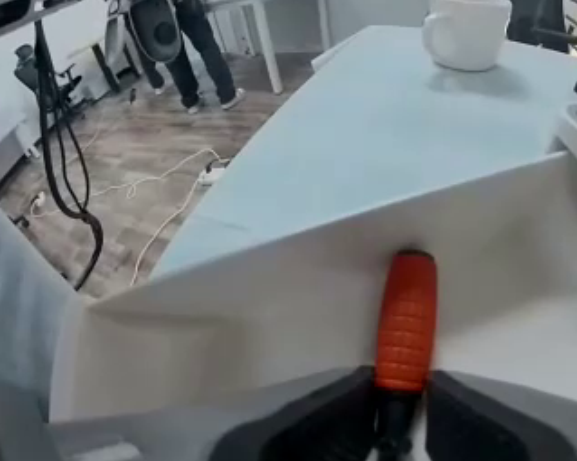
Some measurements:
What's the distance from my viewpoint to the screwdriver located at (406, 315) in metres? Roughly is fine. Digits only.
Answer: 0.10
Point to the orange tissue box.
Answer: no orange tissue box visible
